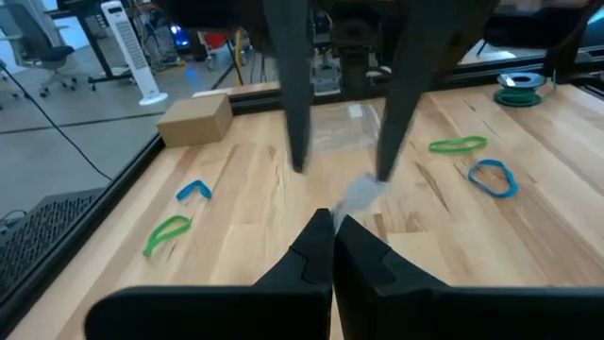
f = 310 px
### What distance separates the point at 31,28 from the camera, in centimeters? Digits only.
332.2

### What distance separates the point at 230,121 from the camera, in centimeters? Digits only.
59.7

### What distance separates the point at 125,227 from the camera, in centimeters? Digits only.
38.8

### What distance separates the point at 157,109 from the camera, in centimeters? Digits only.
299.2

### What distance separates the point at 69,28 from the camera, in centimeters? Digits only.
345.3

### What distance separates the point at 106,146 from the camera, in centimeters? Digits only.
246.9

